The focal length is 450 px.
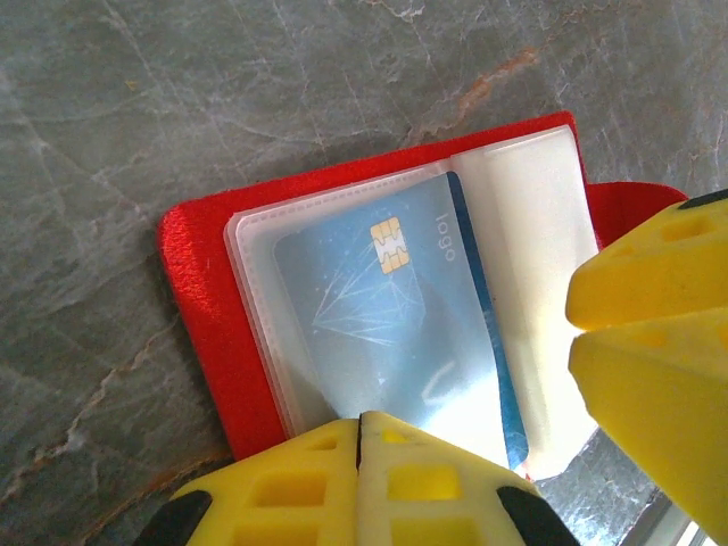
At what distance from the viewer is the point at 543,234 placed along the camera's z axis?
5.17 inches

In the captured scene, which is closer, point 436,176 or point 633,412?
point 633,412

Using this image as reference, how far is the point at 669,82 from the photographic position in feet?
0.779

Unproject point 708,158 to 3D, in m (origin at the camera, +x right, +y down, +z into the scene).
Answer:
(0.213, -0.070, 0.270)

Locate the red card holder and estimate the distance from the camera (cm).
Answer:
(199, 308), 7.9 cm

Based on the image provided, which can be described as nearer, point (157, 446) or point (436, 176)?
point (157, 446)

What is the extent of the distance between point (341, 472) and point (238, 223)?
4.6cm

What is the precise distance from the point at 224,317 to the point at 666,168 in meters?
0.243

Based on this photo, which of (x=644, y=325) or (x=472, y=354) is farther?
(x=472, y=354)

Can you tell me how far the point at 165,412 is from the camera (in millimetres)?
80

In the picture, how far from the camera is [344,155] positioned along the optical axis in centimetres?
10.6

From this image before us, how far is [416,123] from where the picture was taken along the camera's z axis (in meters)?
0.122

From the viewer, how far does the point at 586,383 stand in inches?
3.55

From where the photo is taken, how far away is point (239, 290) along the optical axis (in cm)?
8.2

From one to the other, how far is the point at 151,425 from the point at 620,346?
0.086 metres

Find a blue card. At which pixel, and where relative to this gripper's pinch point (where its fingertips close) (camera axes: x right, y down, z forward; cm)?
(387, 330), offset (0.5, -2.2, 0.6)

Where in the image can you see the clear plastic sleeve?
[256, 243]

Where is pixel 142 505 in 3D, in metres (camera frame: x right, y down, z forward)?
(-0.037, 0.040, 0.077)

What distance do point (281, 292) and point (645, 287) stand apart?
0.084 m

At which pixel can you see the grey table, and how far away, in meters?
(115, 114), 0.077 meters

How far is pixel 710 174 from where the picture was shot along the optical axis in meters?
0.269
